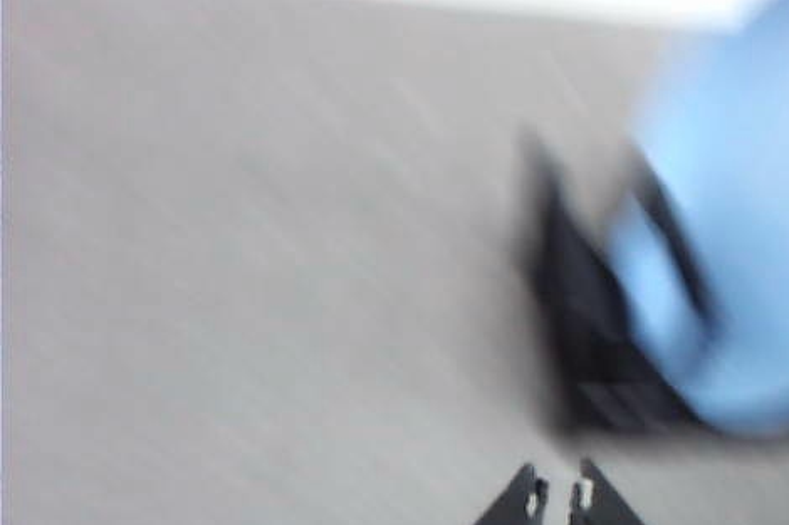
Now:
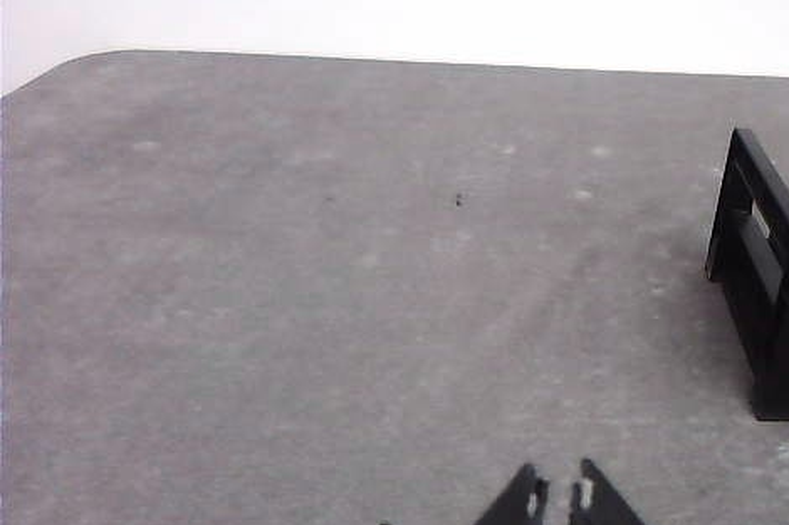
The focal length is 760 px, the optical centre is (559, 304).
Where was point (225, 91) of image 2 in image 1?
out of view
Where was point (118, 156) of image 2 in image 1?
out of view
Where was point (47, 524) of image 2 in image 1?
out of view
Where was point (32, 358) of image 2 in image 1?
out of view
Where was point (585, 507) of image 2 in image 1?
on the gripper
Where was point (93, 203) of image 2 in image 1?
out of view
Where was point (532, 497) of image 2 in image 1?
on the gripper
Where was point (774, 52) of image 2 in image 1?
out of view
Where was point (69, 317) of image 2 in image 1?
out of view
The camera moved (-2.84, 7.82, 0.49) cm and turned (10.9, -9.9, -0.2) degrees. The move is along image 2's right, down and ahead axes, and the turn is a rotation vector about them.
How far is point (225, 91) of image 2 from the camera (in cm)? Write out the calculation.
Match in image 1: out of view, so can't triangulate
Estimated depth ~ 60.1 cm
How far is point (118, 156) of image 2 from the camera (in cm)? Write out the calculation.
Match in image 1: out of view, so can't triangulate
Estimated depth ~ 48.8 cm
